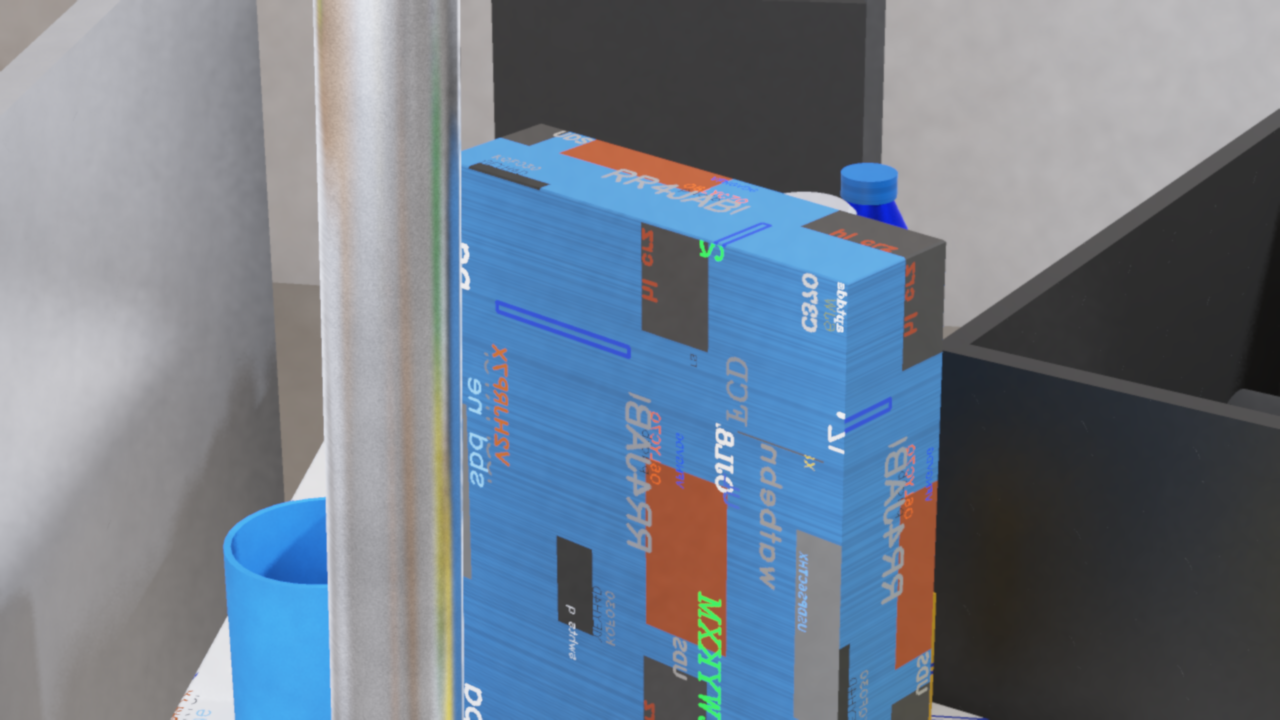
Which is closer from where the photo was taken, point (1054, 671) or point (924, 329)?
point (924, 329)

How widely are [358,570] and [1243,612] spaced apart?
0.434m

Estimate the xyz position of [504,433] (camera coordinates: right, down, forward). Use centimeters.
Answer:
(-5.3, 2.9, 116.7)

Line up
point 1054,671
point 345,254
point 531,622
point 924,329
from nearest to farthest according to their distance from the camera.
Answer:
point 345,254 < point 924,329 < point 531,622 < point 1054,671

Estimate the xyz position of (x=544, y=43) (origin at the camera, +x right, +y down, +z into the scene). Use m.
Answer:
(-0.081, -0.269, 2.557)

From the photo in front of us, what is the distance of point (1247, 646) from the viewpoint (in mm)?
1239

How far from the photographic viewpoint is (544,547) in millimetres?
1171

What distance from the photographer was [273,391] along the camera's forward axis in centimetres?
175.4

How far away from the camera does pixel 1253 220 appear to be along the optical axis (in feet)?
5.059

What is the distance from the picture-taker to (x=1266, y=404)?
1486 millimetres

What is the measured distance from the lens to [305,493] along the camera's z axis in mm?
1543

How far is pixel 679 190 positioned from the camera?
1.110 metres

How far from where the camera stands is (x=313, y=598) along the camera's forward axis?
1.220 meters

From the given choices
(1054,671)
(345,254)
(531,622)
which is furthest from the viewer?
(1054,671)

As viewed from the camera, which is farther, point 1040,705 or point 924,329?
point 1040,705

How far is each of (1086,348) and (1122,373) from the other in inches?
2.03

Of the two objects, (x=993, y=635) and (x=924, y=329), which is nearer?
(x=924, y=329)

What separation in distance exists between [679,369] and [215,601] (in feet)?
2.038

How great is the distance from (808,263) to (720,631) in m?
0.157

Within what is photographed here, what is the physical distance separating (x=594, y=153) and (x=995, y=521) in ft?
0.870

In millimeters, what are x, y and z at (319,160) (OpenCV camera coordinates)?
(-99, -61, 925)

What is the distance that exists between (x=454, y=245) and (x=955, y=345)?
0.396 metres

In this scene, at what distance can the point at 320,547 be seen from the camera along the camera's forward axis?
130.3cm
